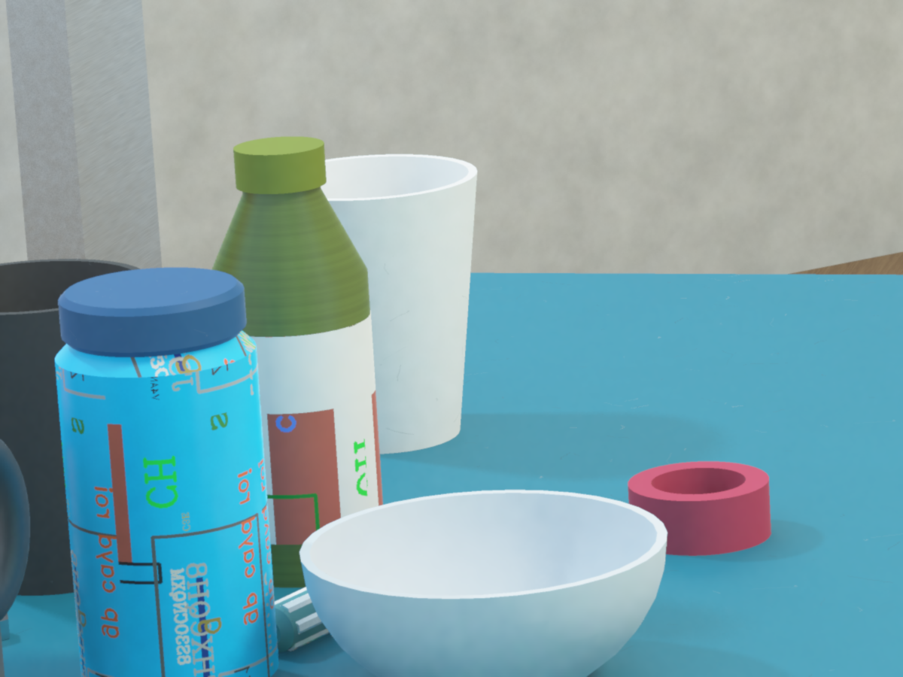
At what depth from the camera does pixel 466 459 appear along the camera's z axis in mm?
1534

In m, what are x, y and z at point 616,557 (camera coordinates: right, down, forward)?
(0.051, 0.068, 1.311)

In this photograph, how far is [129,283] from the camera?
50.21 inches

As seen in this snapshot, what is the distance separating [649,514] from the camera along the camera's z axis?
1.300m

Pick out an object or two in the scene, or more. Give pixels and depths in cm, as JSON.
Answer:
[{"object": "bowl", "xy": [484, 563], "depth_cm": 133.2}]

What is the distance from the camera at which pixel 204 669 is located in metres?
1.268

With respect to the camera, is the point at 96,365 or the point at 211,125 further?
the point at 211,125

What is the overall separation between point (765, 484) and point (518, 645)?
7.96 inches

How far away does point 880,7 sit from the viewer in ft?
15.066

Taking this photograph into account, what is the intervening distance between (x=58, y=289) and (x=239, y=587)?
0.678ft

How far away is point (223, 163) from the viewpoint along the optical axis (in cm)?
423.0

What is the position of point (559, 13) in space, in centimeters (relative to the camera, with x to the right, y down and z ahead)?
(11.3, -33.8, 439.1)

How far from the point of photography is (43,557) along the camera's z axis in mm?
1398

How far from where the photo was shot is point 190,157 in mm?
4210

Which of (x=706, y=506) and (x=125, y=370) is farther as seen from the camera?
(x=706, y=506)

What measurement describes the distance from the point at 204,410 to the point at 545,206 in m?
3.184

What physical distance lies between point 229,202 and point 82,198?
62.6cm

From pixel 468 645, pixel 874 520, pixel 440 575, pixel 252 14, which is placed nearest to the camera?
pixel 468 645
